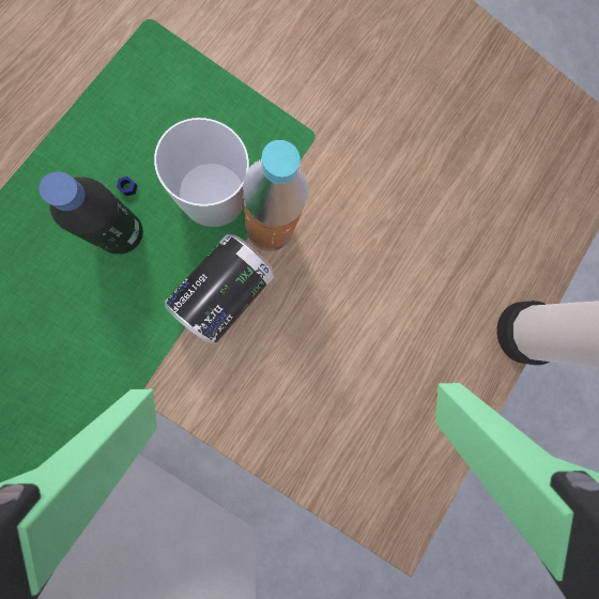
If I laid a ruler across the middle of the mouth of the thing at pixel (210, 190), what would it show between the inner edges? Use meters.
0.091 m.

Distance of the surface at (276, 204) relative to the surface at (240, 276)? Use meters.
0.094 m.

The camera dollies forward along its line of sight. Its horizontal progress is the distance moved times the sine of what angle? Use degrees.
9 deg.

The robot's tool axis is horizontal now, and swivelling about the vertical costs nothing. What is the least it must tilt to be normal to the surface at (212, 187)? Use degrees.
90 deg.

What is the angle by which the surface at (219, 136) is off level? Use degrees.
88 deg.

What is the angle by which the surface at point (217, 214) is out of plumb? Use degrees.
3 deg.

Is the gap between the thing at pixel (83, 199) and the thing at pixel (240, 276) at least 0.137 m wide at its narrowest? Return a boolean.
False

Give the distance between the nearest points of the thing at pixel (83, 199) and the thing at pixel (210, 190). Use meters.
0.049 m.

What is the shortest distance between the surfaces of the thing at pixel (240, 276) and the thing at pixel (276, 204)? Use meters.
0.017 m.

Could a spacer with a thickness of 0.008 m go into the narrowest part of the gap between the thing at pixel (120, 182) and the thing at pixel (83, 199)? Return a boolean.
True

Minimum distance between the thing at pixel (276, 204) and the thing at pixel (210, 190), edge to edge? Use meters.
0.005 m.

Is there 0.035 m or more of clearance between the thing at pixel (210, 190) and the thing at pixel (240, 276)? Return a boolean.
False

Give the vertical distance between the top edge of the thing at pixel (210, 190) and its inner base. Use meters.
0.083 m.

